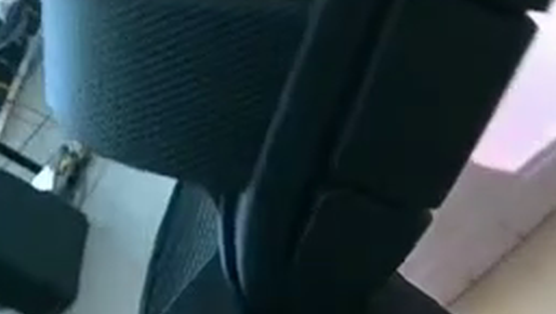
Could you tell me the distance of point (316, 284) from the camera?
0.263 feet

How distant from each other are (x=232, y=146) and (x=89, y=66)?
1.8 centimetres

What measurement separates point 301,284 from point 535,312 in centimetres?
19.6

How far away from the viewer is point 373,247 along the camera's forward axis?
0.257 ft

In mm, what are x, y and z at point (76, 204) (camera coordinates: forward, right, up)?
(3784, -1106, -260)

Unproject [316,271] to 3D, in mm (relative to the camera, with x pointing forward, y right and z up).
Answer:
(79, 4, -13)

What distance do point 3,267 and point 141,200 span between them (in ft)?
2.28

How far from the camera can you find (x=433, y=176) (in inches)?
2.93

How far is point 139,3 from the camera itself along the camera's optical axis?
0.07 m

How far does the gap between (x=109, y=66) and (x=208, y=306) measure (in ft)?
0.10

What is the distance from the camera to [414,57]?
6.7cm

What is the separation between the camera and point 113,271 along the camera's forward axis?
309.3 centimetres

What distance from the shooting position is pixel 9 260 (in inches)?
122.38

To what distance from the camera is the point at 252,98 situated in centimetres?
7.1

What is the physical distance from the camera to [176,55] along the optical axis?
0.07 meters

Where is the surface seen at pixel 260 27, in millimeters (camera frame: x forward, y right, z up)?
(68, -2, 13)

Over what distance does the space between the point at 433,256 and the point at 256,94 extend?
211 millimetres
